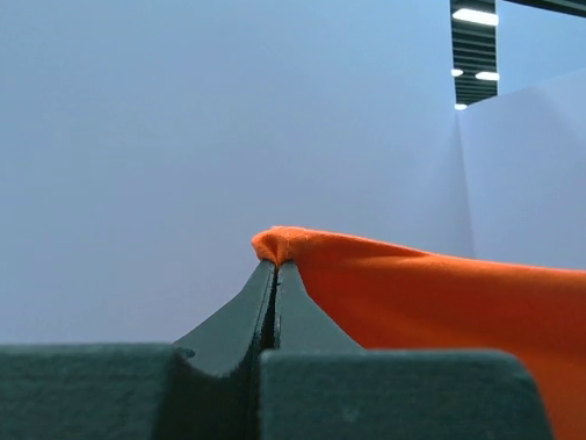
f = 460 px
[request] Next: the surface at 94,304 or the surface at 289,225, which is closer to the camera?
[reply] The surface at 94,304 sits closer.
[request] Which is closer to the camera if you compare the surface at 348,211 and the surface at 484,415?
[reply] The surface at 484,415, I think.
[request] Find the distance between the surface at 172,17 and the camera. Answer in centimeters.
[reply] I'd say 76.6 cm.
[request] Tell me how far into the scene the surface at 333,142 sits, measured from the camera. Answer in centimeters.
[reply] It's roughly 92.2 cm from the lens.
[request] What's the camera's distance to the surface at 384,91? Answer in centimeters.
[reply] The depth is 98.3 cm.
